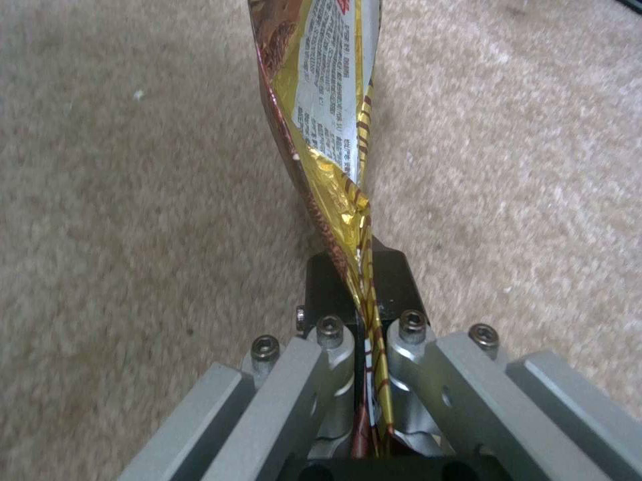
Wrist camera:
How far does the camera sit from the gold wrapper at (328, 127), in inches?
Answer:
about 5.3 in
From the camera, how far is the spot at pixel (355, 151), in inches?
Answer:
about 5.3 in
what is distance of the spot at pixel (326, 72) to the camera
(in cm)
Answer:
about 13.6 cm
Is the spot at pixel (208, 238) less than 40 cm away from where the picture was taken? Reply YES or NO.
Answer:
YES
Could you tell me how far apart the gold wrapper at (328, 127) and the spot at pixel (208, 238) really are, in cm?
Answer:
about 8.2 cm
